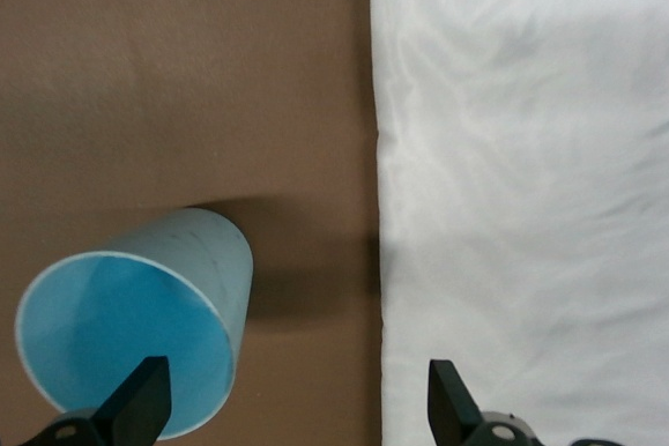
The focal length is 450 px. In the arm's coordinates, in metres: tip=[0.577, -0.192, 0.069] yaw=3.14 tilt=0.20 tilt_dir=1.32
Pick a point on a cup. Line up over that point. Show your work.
Cup: pixel (139, 322)
Going straight down, the gripper lands at: (313, 299)
Error right in the image ≈ -0.076 m
Error up in the image ≈ 0.007 m (measured in the arm's xy plane; from this camera angle, the point appears below the landing spot)
Image right, in the arm's axes = (cos(yaw), sin(yaw)) = (cos(3.14), sin(3.14)) = (-1.000, 0.002)
Image up, in the arm's axes = (-sin(yaw), cos(yaw)) = (-0.002, -1.000)
Move = error right × image right + error up × image up = -0.076 × (-1.000, 0.002) + 0.007 × (-0.002, -1.000) = (0.076, -0.007) m
Target = tip + move = (0.577, -0.192) + (0.076, -0.007) = (0.653, -0.199) m
Distance to move = √(0.076² + (-0.007)²) = 0.076 m
Lined up already (within 0.02 m)? 0.076 ≥ 0.02, so no
